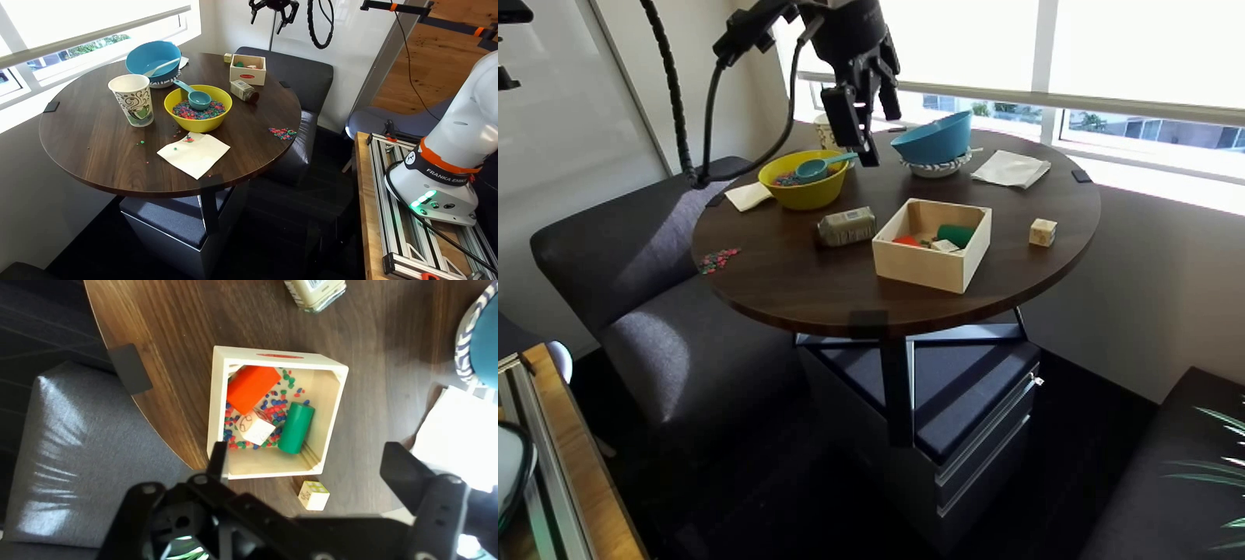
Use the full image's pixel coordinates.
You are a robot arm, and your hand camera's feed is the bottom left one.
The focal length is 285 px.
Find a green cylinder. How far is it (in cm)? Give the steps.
Pixel: (297, 428)
Opposite edges: (287, 452), (303, 404)
Apparent size = √((303 − 287)² + (452 − 404)²) = 51 px
True size ≈ 6.5 cm
Distance from the camera = focal length × true size ÷ apparent size = 285 × 6.5 ÷ 51 = 36.3 cm
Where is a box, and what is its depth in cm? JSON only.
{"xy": [328, 416], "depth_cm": 32.8}
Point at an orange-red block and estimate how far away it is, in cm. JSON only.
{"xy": [253, 387], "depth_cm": 30.5}
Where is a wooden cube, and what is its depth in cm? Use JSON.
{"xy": [257, 428], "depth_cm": 33.0}
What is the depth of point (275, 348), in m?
0.329
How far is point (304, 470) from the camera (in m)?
0.345
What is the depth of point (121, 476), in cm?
102.7
